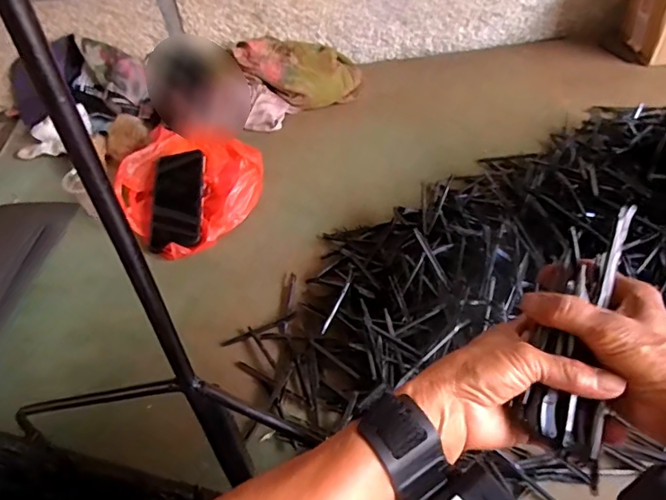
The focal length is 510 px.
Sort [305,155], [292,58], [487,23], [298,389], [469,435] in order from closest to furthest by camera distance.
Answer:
[469,435] < [298,389] < [305,155] < [292,58] < [487,23]

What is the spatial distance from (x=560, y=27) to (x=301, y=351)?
0.890 m

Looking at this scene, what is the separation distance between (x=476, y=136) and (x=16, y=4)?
801mm

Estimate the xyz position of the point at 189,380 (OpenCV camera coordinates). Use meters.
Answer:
(-0.085, 0.077, 0.300)

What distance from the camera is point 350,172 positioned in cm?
81.9

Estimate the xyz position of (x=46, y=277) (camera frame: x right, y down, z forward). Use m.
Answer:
(-0.385, 0.036, 0.682)

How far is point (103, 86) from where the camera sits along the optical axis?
1.008 meters

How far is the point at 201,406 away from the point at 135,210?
1.676 feet

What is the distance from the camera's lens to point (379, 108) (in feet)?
3.053

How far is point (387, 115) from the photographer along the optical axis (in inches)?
36.02

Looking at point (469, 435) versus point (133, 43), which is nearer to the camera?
point (469, 435)

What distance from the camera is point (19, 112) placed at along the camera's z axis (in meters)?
1.060

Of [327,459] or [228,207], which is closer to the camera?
[327,459]

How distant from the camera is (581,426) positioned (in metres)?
0.299

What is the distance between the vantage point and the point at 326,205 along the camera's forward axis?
30.50 inches

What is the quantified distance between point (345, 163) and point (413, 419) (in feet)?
1.965

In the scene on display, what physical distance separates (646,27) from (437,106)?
40.5cm

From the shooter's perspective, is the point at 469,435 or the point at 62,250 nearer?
the point at 469,435

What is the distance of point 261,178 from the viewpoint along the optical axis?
76.5 cm

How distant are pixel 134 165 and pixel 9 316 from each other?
281mm

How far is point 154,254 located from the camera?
701 mm

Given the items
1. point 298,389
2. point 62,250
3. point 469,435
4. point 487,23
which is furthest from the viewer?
point 487,23

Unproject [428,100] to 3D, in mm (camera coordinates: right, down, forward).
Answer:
(179, -279, 949)
